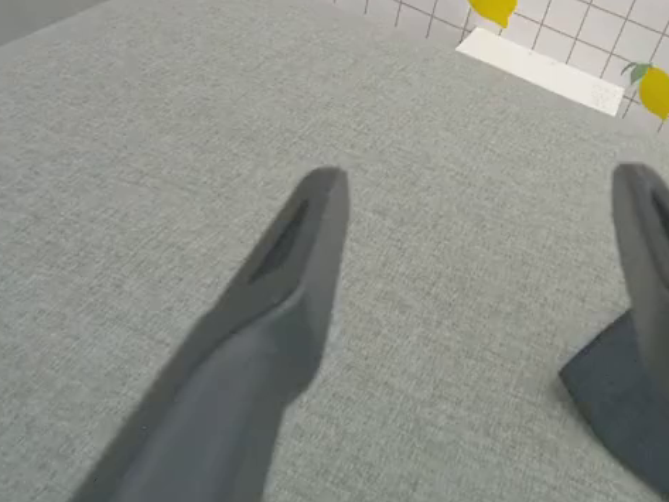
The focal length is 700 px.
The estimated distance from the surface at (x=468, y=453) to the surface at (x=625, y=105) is 76.7 cm.
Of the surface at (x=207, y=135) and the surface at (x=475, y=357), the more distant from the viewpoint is the surface at (x=207, y=135).
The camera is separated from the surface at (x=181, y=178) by 28.3 cm.
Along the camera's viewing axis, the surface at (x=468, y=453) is 21.0 cm out.
